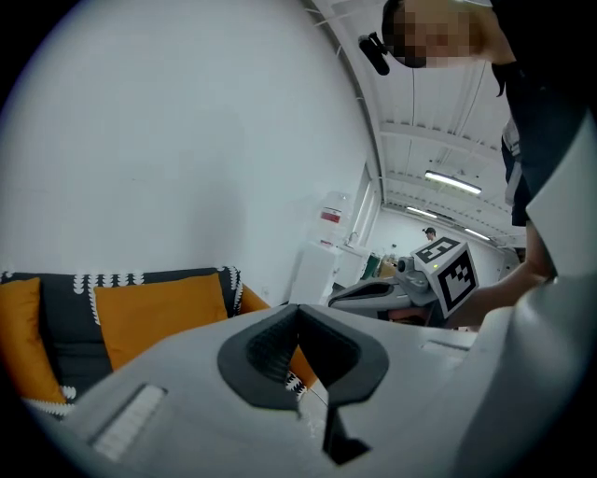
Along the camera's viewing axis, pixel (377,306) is 0.141 m out.
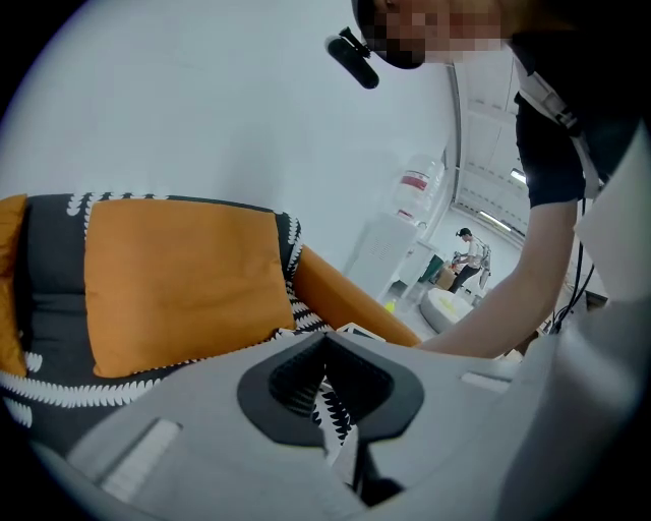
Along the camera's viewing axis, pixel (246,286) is 0.335 m out.
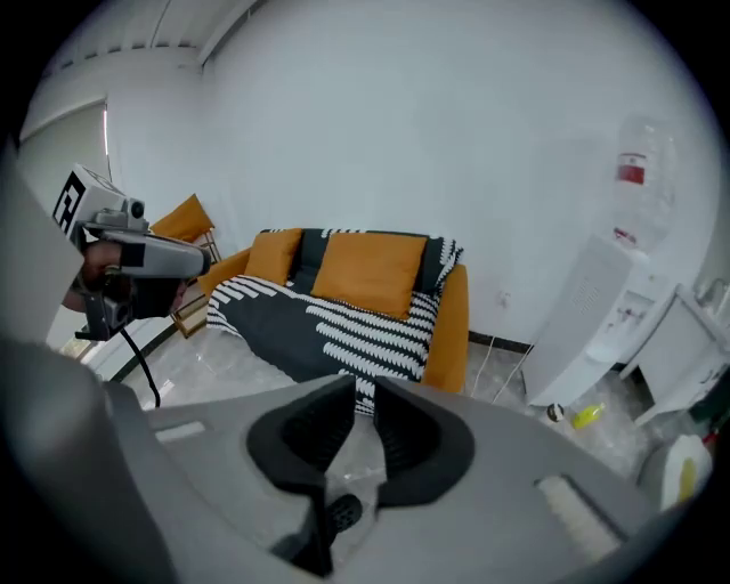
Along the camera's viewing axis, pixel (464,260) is 0.769 m out.
